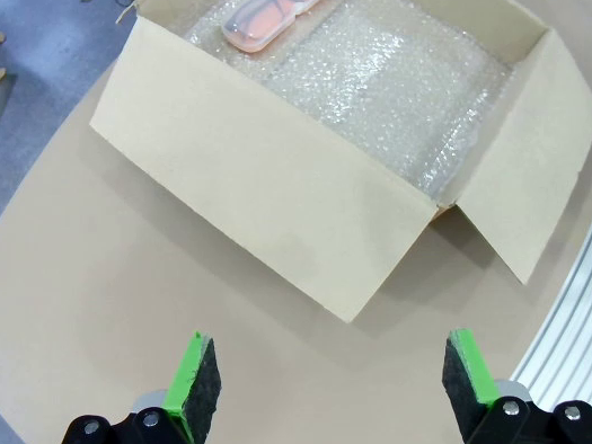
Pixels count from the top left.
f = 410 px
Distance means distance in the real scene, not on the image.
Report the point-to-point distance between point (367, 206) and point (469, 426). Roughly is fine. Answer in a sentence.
I get 9 inches.

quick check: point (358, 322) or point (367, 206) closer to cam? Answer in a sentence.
Point (367, 206) is in front.

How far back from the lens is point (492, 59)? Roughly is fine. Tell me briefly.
Somewhere near 17 inches.

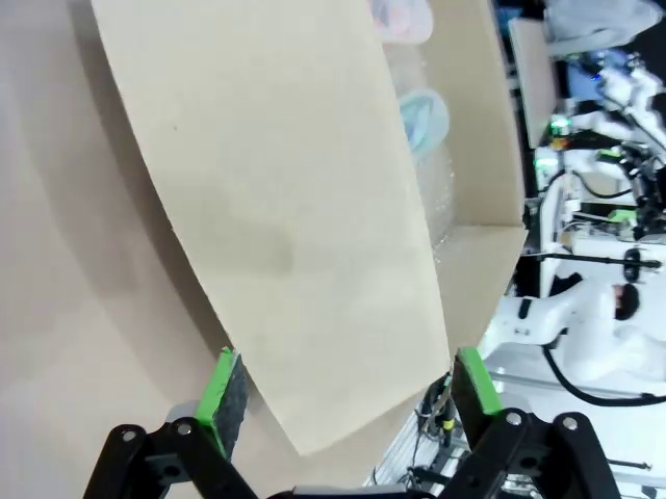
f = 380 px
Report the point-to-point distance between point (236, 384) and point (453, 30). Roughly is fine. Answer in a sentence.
I get 16 inches.

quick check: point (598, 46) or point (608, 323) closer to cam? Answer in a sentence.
Point (608, 323) is in front.

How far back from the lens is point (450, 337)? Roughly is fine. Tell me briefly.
Somewhere near 12 inches.

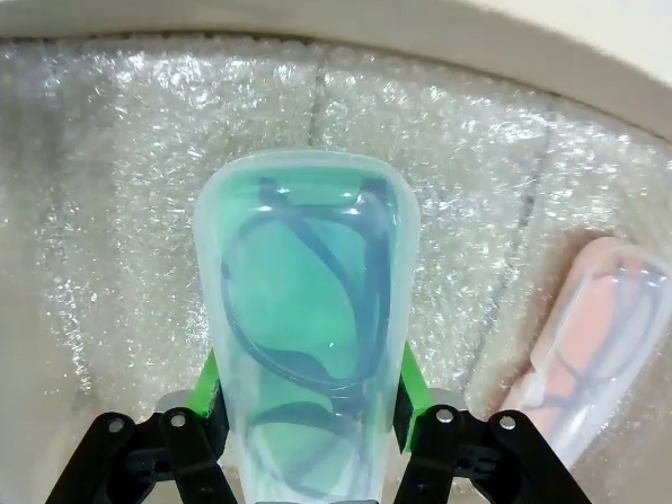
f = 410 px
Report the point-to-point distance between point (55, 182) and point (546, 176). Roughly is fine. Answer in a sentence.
I get 8 inches.

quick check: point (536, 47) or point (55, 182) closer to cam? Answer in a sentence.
Point (536, 47) is in front.

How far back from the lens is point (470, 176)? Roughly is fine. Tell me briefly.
Somewhere near 6 inches.

